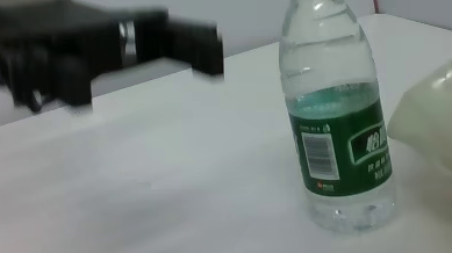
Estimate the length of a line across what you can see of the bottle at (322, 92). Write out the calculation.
Physical size ≈ 5.7 cm
Edge pixels: (285, 99), (377, 84)
Size in the image = √((377 - 285)² + (99 - 84)²) = 93 px
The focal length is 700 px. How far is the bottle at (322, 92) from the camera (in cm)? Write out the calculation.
Distance from the camera = focal length × physical size / size in the image = 700 × 5.7 / 93 = 42.9 cm
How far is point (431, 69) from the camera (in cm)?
70.9
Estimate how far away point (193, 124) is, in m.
0.70
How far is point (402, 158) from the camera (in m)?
0.54
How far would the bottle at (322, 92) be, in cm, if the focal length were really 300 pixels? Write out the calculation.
Distance from the camera = focal length × physical size / size in the image = 300 × 5.7 / 93 = 18.4 cm
